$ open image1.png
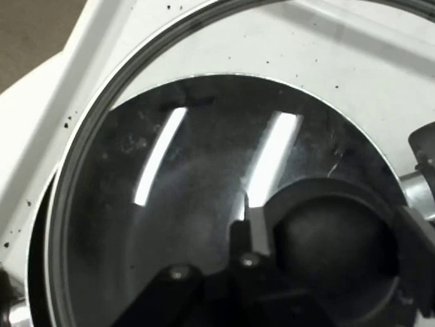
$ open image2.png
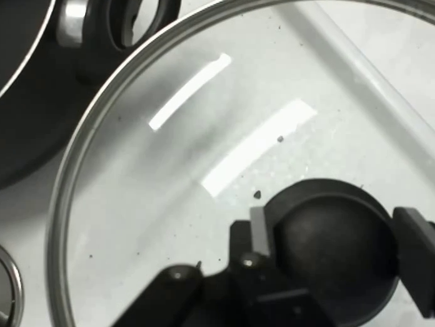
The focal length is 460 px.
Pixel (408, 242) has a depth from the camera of 6 in.
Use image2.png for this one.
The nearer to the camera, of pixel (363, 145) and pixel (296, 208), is pixel (296, 208).
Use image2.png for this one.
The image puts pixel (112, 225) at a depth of 13 in.
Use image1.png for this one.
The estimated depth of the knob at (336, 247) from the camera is 6 in.
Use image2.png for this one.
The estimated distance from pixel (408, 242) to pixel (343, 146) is 7 in.
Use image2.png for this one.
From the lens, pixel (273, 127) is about 13 in away.
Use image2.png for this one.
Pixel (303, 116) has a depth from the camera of 13 in.
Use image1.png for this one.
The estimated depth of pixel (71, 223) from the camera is 9 in.
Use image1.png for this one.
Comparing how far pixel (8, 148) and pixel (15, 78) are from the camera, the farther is pixel (15, 78).
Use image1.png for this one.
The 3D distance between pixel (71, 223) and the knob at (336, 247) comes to 5 in.
